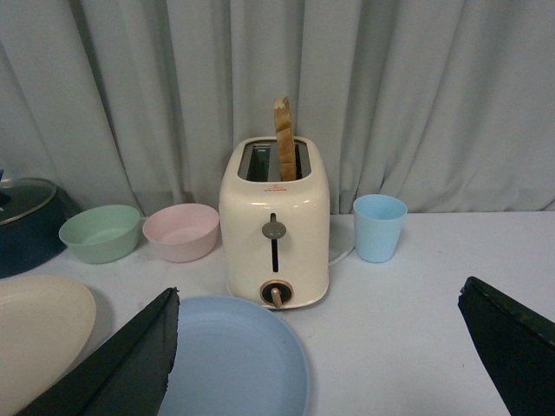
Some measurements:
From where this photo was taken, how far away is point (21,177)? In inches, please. ~22.9 inches
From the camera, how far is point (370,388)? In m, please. ~0.350 metres
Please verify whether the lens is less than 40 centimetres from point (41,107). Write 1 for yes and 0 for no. 0
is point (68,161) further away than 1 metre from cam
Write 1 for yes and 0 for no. 0
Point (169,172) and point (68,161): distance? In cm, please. ~16.4 centimetres
